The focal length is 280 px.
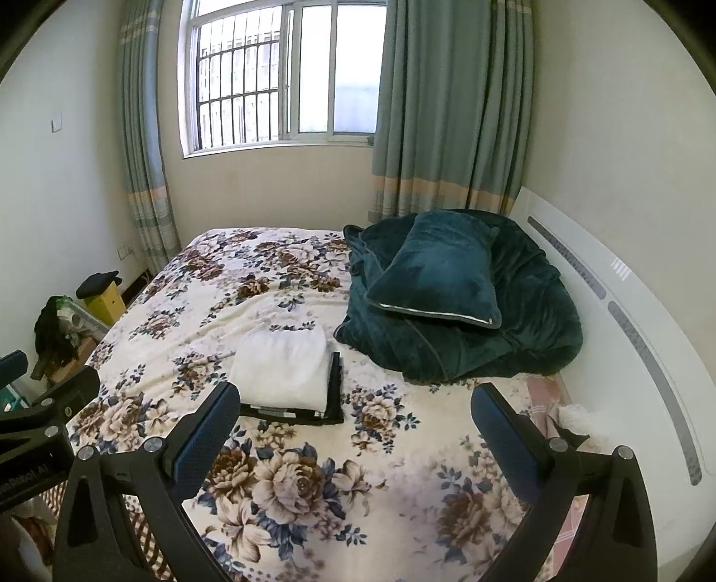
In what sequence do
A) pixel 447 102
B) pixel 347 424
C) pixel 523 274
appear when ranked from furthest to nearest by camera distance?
pixel 447 102, pixel 523 274, pixel 347 424

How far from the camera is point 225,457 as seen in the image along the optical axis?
0.56m

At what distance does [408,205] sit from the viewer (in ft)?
5.32

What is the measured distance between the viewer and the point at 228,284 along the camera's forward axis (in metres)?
1.15

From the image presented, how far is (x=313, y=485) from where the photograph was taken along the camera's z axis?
1.795 feet

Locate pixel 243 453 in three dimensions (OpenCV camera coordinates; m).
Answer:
(-0.291, 0.412, 0.579)

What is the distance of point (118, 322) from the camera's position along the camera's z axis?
0.94m

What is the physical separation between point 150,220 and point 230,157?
87.1 cm

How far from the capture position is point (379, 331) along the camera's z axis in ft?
2.82

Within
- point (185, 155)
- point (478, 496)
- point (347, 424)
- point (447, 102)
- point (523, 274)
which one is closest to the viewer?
point (478, 496)

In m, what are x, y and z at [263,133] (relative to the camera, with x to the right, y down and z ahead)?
(-0.687, -1.163, 1.731)

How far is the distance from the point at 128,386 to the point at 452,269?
1.15 metres

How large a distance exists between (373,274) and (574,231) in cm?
90.0

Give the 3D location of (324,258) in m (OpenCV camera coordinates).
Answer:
(-0.159, -0.155, 1.326)

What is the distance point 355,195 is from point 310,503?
1621 millimetres

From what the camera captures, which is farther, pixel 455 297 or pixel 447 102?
pixel 447 102

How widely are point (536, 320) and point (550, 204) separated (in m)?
0.72

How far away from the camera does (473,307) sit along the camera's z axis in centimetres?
73.0

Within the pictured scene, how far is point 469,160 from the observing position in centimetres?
138.5

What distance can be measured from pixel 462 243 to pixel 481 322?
37.5 centimetres

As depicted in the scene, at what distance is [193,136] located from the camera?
1.66m

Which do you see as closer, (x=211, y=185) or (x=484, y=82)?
(x=484, y=82)

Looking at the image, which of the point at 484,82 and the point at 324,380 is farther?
the point at 484,82
